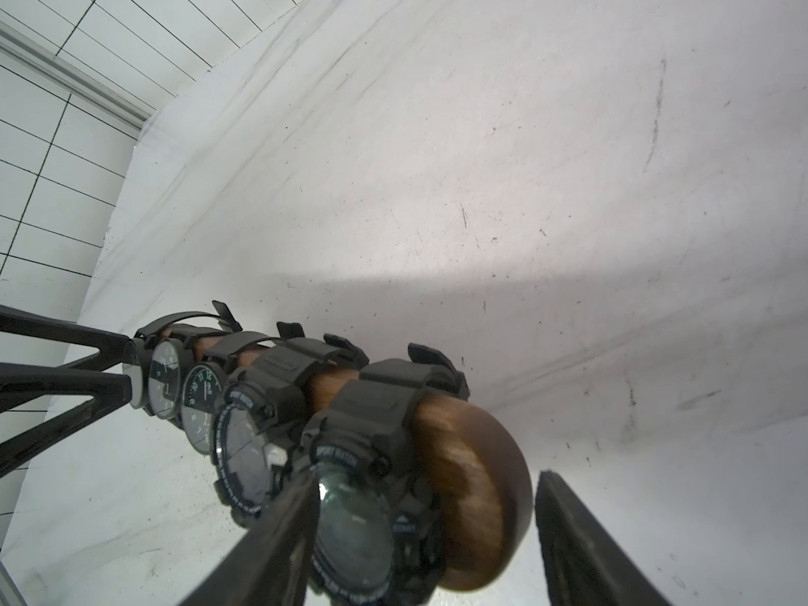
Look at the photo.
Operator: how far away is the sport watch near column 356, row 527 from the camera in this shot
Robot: 9.6 cm
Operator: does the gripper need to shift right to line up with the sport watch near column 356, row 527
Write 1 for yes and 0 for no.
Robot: 0
